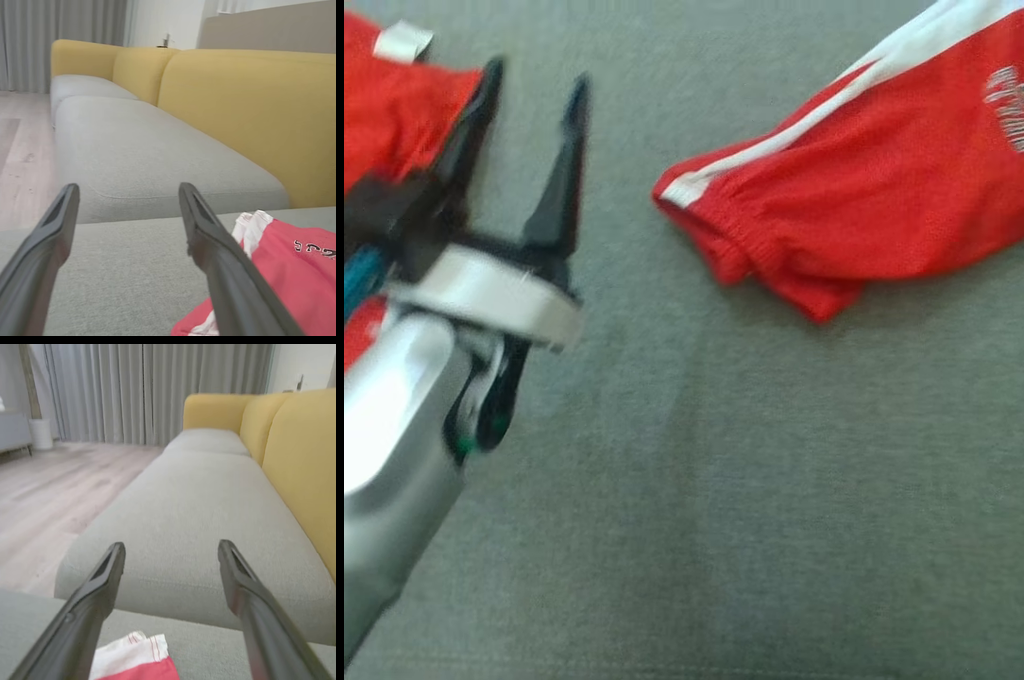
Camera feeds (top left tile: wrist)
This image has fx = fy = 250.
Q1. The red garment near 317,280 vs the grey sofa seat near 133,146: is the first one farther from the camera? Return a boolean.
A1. false

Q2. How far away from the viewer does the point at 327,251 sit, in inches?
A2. From where the picture was taken, the point at 327,251 is about 13.7 in away.

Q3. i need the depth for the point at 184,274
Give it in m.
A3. The point at 184,274 is at a depth of 0.279 m.

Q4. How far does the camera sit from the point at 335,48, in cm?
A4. The z-distance from the camera to the point at 335,48 is 97.5 cm.

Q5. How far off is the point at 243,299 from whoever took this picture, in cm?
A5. From the lens, the point at 243,299 is about 6.4 cm away.

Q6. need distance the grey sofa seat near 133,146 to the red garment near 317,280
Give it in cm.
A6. Measured in 3D, the distance from the grey sofa seat near 133,146 to the red garment near 317,280 is 51.2 cm.

